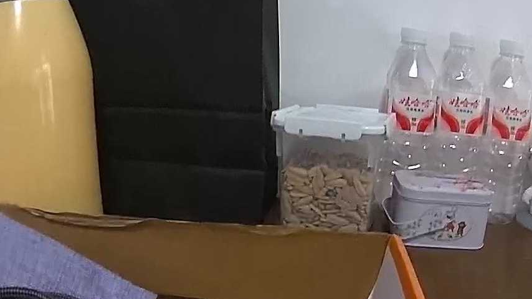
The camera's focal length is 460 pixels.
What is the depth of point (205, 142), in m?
0.506
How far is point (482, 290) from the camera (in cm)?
36.2
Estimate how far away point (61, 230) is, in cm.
36.2
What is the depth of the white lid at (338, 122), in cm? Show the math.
Actual span: about 11.6 cm
Edge pixels: (271, 117), (386, 126)
Apparent span = sqrt((386 - 271)^2 + (126 - 117)^2) = 115 px
Depth = focal length * actual span / apparent span = 460 * 11.6 / 115 = 46.4 cm
